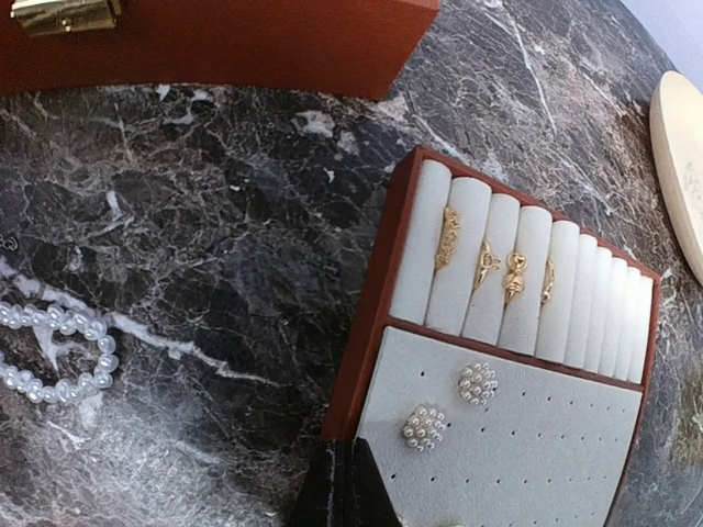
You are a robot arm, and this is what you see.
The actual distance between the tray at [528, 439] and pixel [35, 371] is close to 18.2 cm.
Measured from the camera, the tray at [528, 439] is 11.7 cm away.
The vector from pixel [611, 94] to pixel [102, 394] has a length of 33.3 cm.
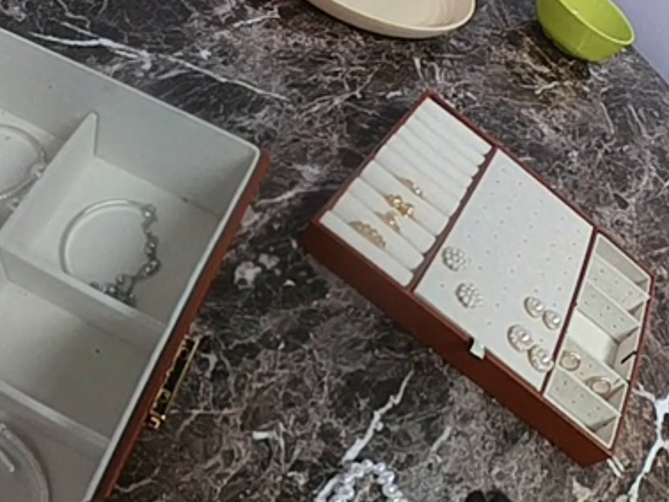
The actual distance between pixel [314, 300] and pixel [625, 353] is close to 20.4 cm.
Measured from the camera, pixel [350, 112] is 39.6 cm away.
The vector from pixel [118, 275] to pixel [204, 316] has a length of 4.5 cm.
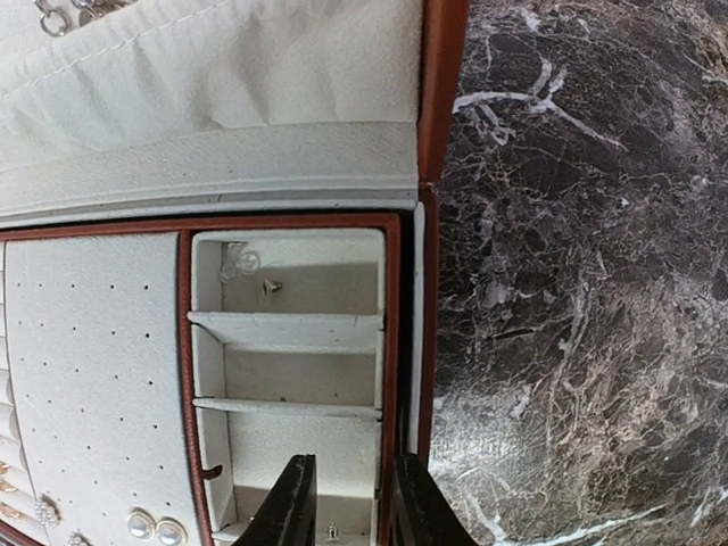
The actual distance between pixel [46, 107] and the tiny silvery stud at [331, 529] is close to 15.1 cm.
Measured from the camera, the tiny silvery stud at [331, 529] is 10.5 cm away.
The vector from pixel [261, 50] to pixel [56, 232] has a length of 9.5 cm.
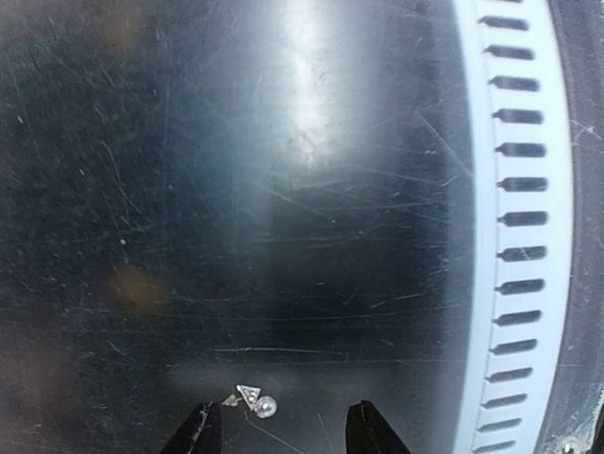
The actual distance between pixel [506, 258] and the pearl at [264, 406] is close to 9.2 cm.
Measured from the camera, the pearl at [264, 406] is 11.0 cm away.
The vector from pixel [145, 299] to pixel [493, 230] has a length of 11.2 cm.
